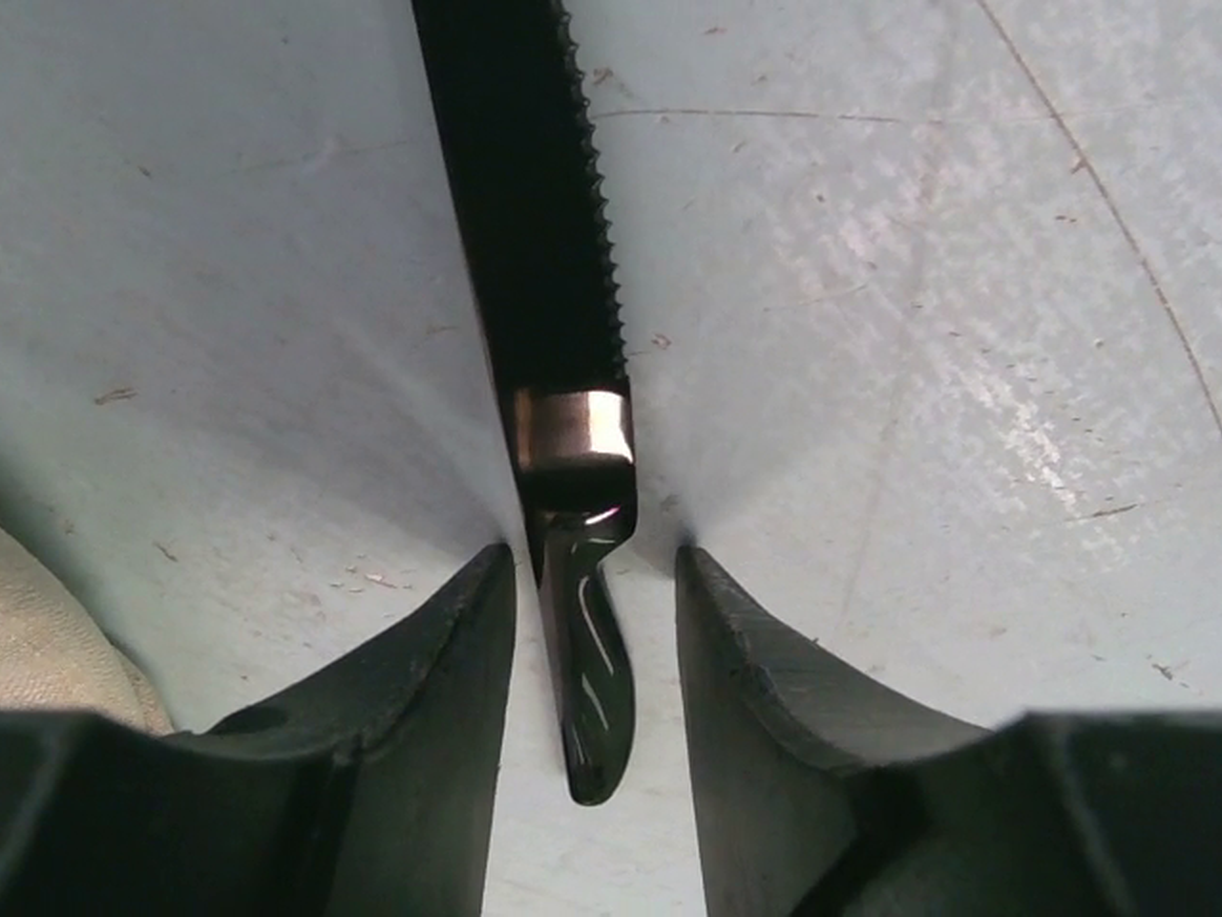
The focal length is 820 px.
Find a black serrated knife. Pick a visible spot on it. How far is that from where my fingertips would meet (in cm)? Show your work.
Where the fingertips would meet: at (585, 560), depth ≈ 14.9 cm
Black serrated knife: at (497, 46), depth ≈ 8.9 cm
Ahead = object depth − fingertip depth = 8.9 − 14.9 = -6.0 cm
Right of the fingertips ≈ -0.9 cm
Down from the fingertips ≈ -6.3 cm
Total distance = √(ahead² + right² + down²) = √((-6.0)² + (-0.9)² + (-6.3)²) = 8.7 cm
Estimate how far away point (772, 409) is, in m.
0.126
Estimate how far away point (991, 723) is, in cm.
18.9
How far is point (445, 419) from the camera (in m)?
0.128
